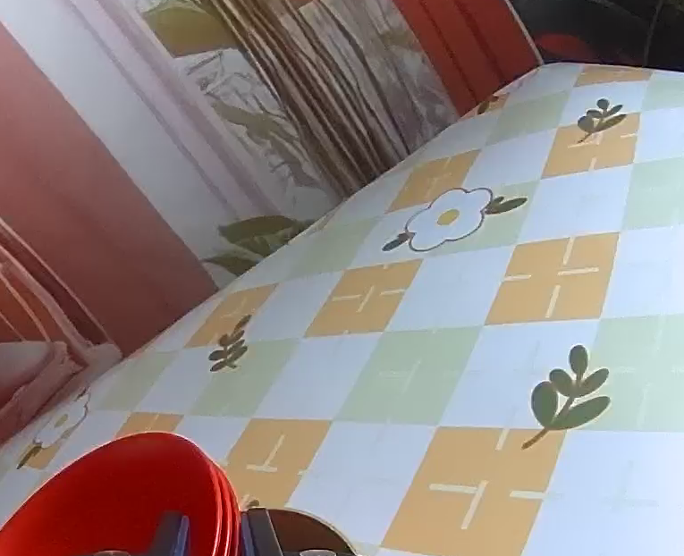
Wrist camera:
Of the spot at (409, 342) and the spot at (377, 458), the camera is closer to the spot at (377, 458).
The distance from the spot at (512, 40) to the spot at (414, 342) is 42.5 cm.
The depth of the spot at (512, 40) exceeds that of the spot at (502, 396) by 35.7 cm.
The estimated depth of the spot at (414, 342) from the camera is 31.7 cm.
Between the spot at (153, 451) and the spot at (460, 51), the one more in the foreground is the spot at (153, 451).
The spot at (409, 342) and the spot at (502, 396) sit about 6.7 cm from each other.
